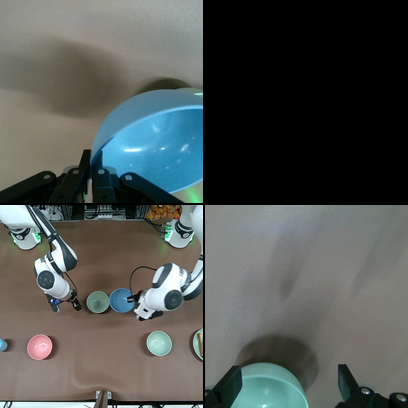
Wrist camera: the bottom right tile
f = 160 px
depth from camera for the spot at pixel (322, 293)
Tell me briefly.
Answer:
About 227 millimeters from the camera.
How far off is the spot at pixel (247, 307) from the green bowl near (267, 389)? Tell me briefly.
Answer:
Approximately 134 millimeters.
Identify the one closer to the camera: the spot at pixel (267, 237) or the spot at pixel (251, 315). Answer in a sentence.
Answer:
The spot at pixel (267, 237) is the nearer one.
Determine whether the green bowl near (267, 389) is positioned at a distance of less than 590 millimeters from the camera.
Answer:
Yes
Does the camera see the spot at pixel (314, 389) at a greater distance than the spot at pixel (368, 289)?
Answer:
Yes
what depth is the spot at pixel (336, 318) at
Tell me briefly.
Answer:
Roughly 242 millimeters from the viewpoint.
